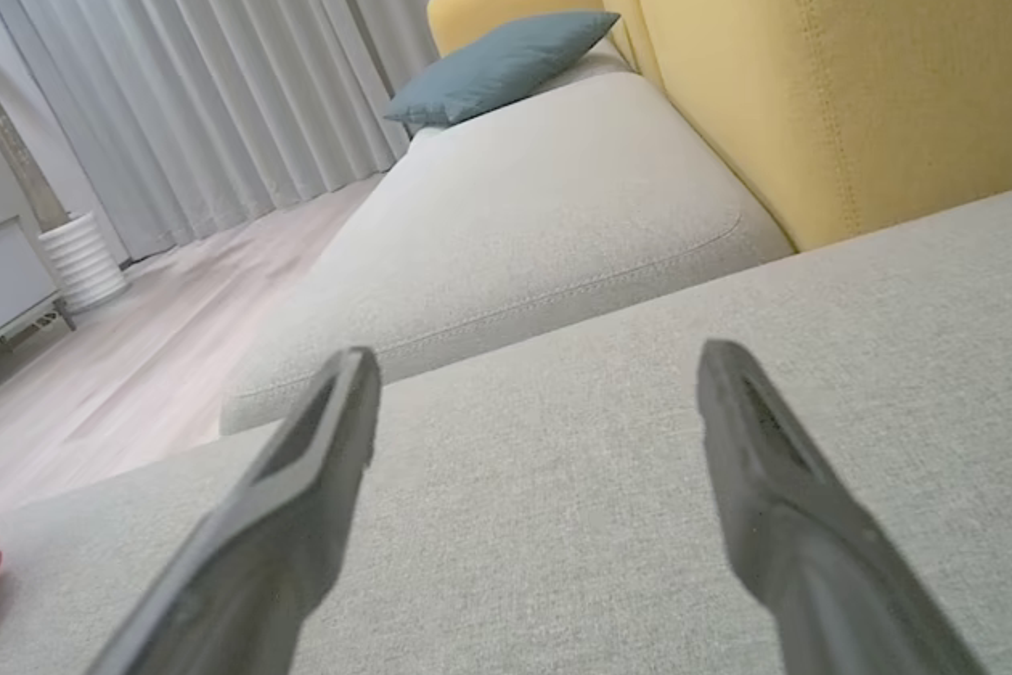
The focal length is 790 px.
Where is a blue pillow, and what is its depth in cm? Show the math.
Pixel: (487, 76)
Edge pixels: (400, 121), (602, 13)
Apparent span = sqrt((602 - 400)^2 + (121 - 13)^2) = 229 px
Physical span: about 53.2 cm
Depth = focal length * physical span / apparent span = 790 * 53.2 / 229 = 183.5 cm
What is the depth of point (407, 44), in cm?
370.3
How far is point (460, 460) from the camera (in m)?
0.376
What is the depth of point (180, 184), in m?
3.988
